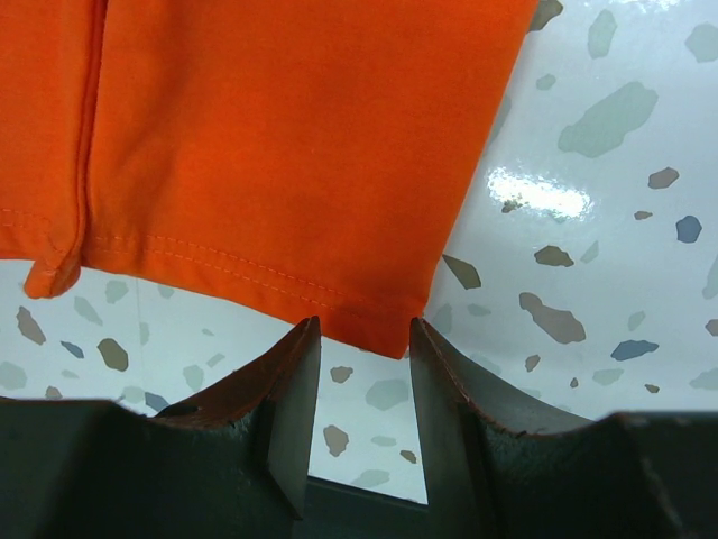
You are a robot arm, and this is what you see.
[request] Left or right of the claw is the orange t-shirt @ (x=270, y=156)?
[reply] Hmm, left.
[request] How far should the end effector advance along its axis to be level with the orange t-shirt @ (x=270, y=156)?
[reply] Roughly 3.8 cm ahead of the tips.
